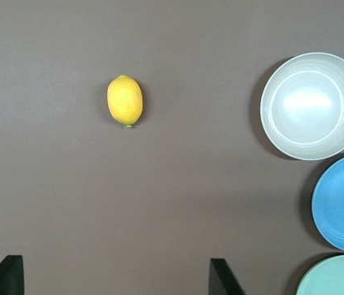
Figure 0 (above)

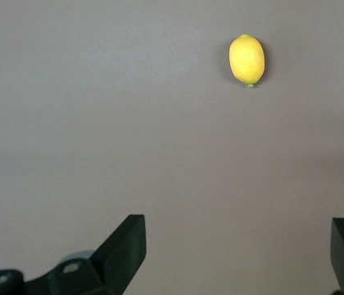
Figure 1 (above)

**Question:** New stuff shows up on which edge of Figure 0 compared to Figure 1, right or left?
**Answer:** right

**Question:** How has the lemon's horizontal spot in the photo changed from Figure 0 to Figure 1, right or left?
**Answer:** right

